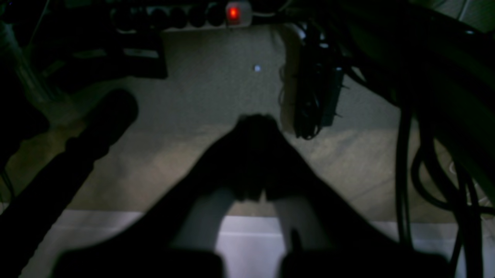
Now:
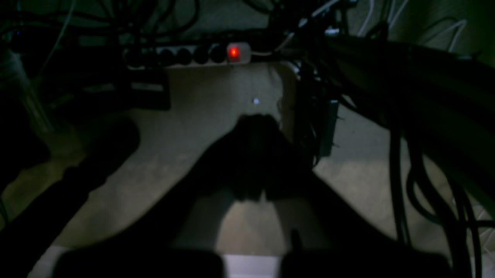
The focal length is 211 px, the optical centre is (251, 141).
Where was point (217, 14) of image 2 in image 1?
out of view
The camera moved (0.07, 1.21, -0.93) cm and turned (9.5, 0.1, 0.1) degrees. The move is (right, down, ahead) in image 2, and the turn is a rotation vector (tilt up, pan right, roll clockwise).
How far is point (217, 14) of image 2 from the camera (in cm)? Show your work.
In image 1: out of view, so can't triangulate
Estimated depth: about 41.5 cm
